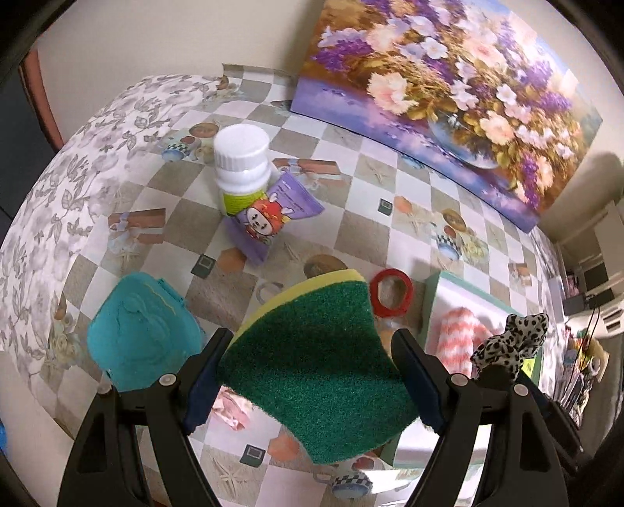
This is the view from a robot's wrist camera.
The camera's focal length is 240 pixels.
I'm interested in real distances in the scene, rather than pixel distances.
If I drew a straight line from the point at (455, 147) to the point at (500, 337), how long would it be? Answer in a sentence.
Answer:
As the crow flies, the point at (455, 147) to the point at (500, 337) is 14.0 inches.
How far does the camera sit from the point at (124, 174)? Answer in a sentence.
Answer:
From the viewpoint of this photo, the point at (124, 174) is 10.0 inches away.
What is the true 3D distance from the point at (200, 271) to the point at (376, 130)? Answer in a sentence.
Answer:
Taking depth into account, the point at (200, 271) and the point at (376, 130) are 13.8 inches apart.
How far back from the lens is the point at (500, 337)? Answer in a sentence.
Answer:
The z-distance from the camera to the point at (500, 337) is 4.8 inches.
Can you measure the point at (334, 434) to the point at (124, 174)? Answer in a sentence.
Answer:
The point at (334, 434) and the point at (124, 174) are 15.6 inches apart.
Looking at this photo, what's the depth of the point at (455, 147)? Answer in a sentence.
Answer:
From the lens, the point at (455, 147) is about 12.9 inches away.
please estimate depth for the point at (268, 246)
Answer in a sentence.
Answer:
The range from the camera to the point at (268, 246) is 9.5 inches.
Report the depth value at the point at (334, 434). Answer in a sentence.
Answer:
Judging by eye, the point at (334, 434) is 3.8 inches from the camera.
